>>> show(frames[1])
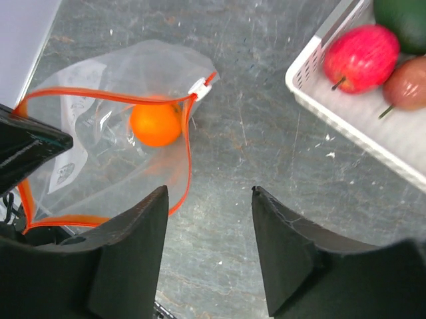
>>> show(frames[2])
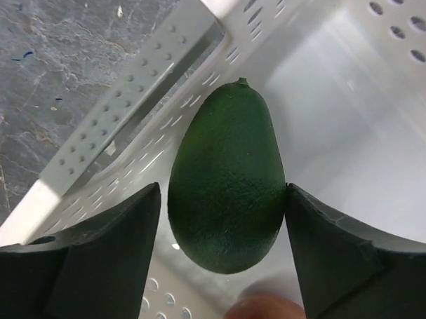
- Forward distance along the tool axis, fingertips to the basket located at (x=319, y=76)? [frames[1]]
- 24.5 cm.
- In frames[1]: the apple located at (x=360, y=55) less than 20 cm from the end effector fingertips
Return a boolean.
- False
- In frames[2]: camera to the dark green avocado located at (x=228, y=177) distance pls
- 11.7 cm.
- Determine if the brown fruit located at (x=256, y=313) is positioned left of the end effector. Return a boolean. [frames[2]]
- False
